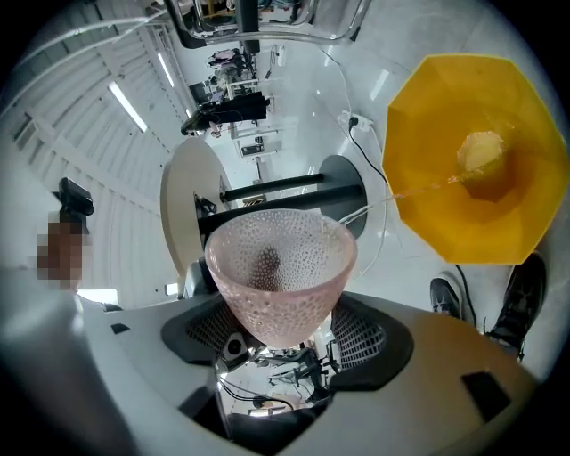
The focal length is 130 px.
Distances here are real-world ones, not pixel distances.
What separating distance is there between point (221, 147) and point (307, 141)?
547.8 cm

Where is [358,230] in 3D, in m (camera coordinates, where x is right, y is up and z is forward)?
(0.407, -0.029, 0.659)

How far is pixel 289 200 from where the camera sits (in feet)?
1.951

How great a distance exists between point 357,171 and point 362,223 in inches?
10.19

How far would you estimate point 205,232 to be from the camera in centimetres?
47.6

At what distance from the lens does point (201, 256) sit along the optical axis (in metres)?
0.414

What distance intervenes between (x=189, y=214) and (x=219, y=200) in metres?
0.372

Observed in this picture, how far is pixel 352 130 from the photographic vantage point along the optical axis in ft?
1.646

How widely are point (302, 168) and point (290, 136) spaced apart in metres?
0.497

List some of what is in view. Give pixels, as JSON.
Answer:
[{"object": "pink dimpled translucent cup", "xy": [281, 258]}]

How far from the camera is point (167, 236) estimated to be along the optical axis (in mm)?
286

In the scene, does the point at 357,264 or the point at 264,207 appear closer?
the point at 264,207

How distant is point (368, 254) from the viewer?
0.648m

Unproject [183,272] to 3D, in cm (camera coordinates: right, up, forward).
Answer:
(-26.4, -12.7, 30.3)

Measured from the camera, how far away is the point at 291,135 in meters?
1.427

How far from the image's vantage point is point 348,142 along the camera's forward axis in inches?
22.47

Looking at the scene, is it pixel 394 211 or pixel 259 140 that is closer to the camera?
pixel 394 211

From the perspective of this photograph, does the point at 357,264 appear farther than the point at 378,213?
Yes
